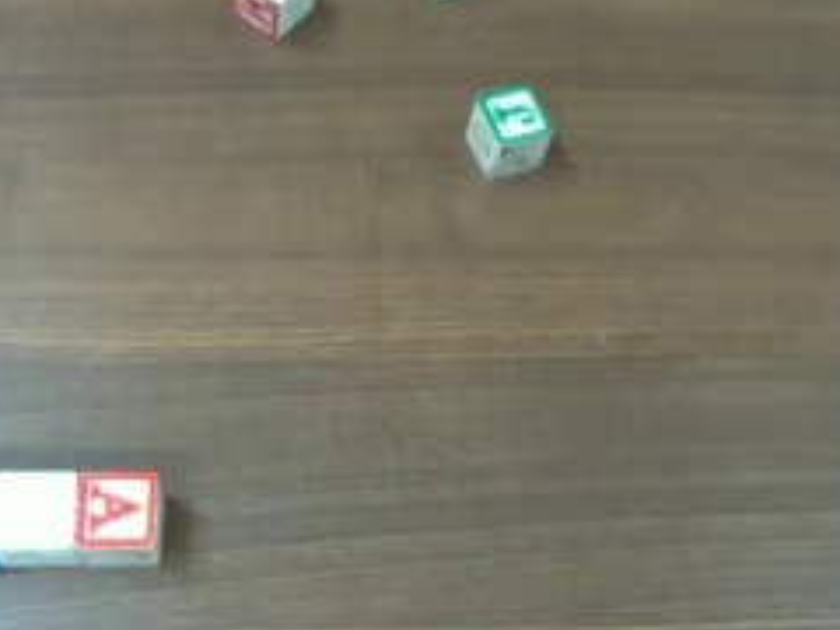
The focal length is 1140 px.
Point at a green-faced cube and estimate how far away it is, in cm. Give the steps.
Location: (512, 131)
Endpoints: (509, 89), (509, 176)
Span in the image = 176 - 89 = 87 px
Actual span ≈ 4.2 cm
Distance from the camera = focal length × actual span / span in the image = 1140 × 4.2 / 87 = 55.0 cm
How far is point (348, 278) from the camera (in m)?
0.52
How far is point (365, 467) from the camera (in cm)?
48.8
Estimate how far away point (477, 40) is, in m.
0.59
